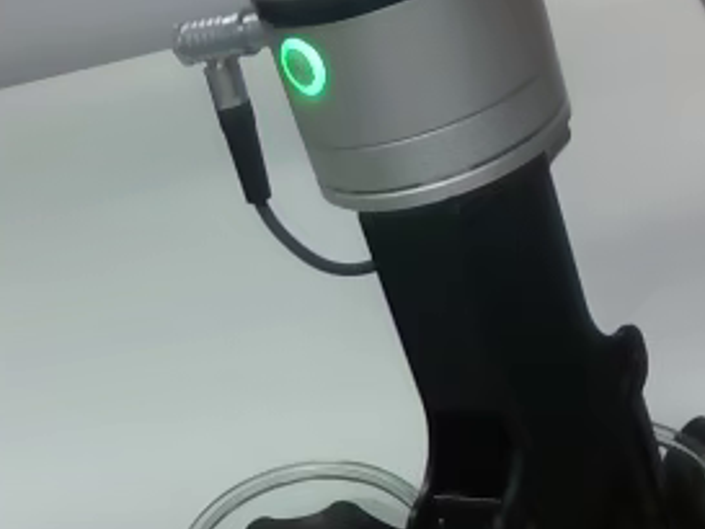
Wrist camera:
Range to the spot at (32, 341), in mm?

approx. 600 mm

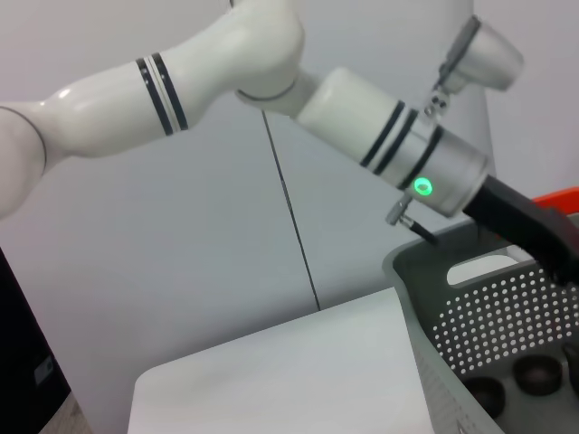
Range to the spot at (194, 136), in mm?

approx. 742 mm

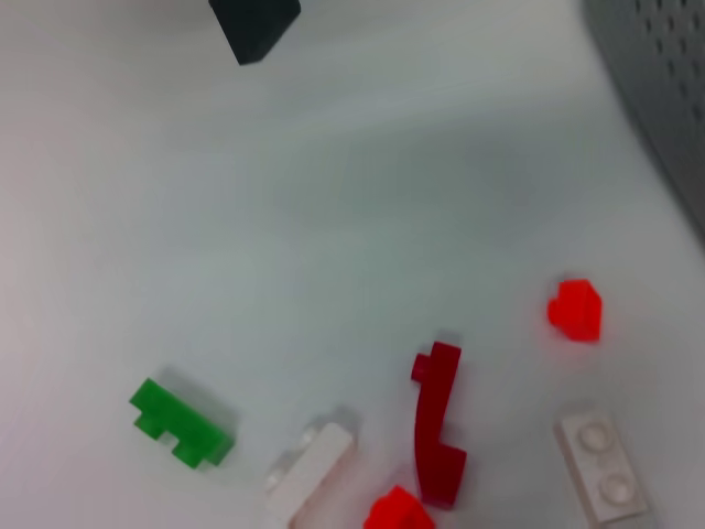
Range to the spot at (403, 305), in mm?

approx. 229 mm

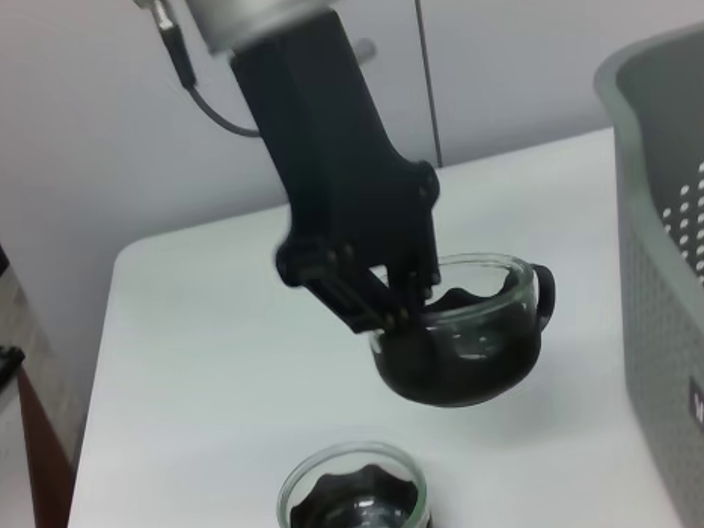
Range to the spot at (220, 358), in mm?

approx. 631 mm

